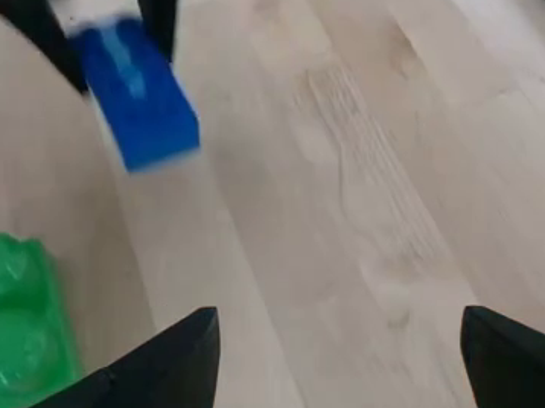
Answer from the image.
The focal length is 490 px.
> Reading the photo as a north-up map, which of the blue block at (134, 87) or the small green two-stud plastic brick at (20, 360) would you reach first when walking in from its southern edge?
the small green two-stud plastic brick
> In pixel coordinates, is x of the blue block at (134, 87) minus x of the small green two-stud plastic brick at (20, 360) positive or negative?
positive
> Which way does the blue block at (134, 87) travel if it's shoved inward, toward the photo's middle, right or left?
right
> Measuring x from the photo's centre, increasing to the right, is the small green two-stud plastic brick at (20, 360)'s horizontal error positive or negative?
negative
